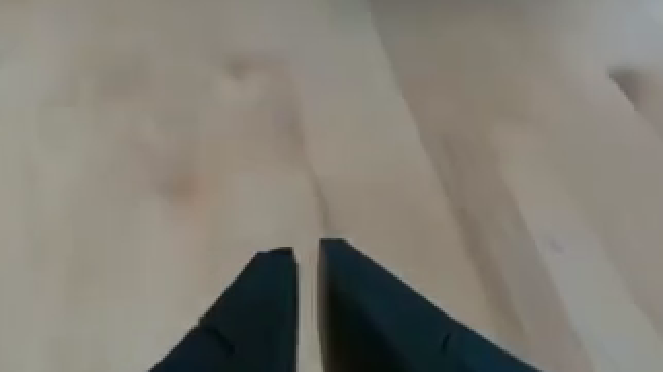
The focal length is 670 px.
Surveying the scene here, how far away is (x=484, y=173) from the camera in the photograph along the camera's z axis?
10.67 inches

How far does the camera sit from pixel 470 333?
0.252 ft

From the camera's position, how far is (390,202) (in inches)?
10.19

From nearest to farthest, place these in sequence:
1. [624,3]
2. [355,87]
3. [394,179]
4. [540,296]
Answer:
[540,296] < [394,179] < [355,87] < [624,3]

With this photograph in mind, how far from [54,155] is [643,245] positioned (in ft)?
0.751

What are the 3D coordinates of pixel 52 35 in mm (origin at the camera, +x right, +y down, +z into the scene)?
(-151, -81, 341)

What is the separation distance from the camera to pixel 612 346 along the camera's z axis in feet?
0.716

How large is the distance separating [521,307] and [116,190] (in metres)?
0.155

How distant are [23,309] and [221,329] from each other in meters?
0.175

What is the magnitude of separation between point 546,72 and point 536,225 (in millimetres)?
97

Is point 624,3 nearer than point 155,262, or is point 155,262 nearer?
point 155,262

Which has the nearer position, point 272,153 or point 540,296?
point 540,296

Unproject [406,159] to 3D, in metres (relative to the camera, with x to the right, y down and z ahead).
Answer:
(0.029, -0.011, 0.276)

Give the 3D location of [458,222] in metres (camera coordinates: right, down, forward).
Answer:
(0.045, 0.013, 0.253)

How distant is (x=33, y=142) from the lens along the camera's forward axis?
279mm

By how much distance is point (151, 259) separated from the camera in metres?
0.236

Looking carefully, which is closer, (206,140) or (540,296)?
(540,296)

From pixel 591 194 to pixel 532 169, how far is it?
0.023 meters

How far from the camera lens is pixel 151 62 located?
324 millimetres

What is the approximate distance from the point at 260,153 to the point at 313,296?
76mm

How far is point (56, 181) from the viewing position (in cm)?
26.3

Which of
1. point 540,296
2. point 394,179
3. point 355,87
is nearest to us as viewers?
point 540,296

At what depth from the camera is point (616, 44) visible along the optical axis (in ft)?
1.105
